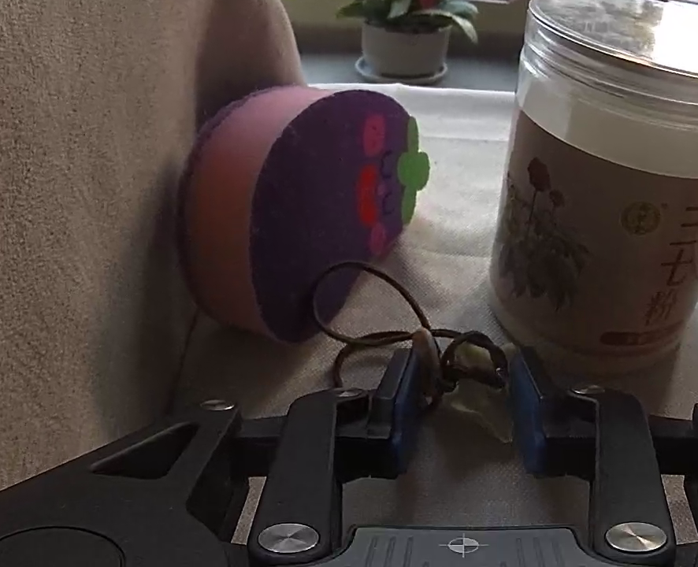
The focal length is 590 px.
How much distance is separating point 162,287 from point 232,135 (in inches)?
1.87

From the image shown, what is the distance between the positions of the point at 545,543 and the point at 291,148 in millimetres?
126

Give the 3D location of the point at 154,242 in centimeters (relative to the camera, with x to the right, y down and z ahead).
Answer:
(-5.4, -1.0, 15.7)

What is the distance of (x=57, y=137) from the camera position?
4.33 inches

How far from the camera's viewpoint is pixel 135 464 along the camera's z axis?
0.279ft

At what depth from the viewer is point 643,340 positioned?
0.546 ft

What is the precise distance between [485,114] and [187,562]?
11.41 inches

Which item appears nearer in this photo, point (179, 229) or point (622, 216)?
point (622, 216)

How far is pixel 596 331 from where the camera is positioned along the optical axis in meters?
0.167

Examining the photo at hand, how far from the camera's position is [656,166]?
12.8 cm

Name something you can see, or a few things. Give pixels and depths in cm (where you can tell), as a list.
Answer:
- purple felt fruit toy (301, 208): 17.2 cm
- pale pendant (459, 357)
- tall clear-lidded canister (625, 176)
- beige cushion (10, 146): 9.5 cm

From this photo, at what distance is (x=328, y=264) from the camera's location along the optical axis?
19.3cm

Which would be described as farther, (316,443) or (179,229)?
(179,229)

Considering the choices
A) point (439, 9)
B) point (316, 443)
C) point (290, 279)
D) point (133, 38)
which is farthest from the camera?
point (439, 9)

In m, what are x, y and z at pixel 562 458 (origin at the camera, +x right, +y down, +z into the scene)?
(0.037, 0.032, 0.097)

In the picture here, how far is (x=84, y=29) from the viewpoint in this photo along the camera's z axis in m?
0.114

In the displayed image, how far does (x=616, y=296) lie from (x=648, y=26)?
0.255 ft

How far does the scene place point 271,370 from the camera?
191 millimetres
